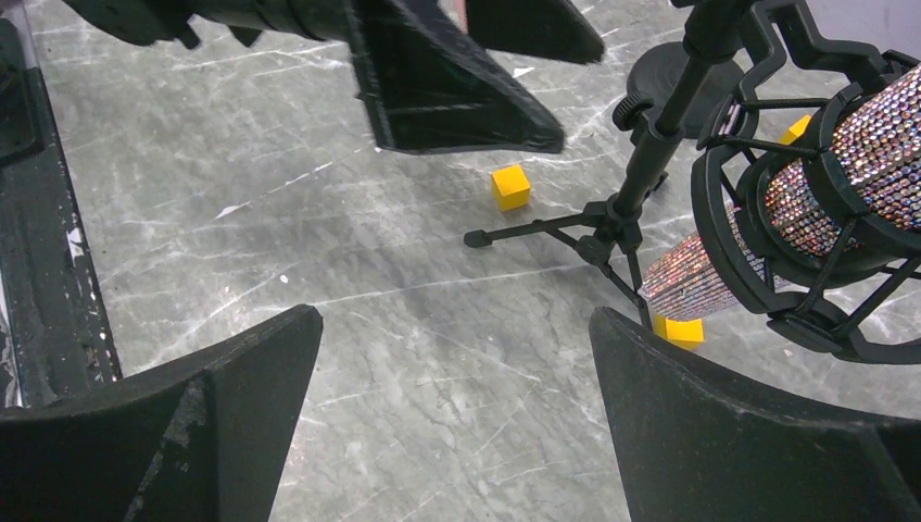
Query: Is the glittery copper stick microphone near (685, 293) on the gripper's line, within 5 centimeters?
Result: no
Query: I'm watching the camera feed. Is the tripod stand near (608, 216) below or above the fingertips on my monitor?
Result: above
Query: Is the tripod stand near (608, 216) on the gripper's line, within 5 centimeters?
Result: no
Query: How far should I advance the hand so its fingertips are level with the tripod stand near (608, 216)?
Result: 131 millimeters
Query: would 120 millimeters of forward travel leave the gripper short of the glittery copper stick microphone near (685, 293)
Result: no
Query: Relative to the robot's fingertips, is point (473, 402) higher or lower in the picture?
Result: lower
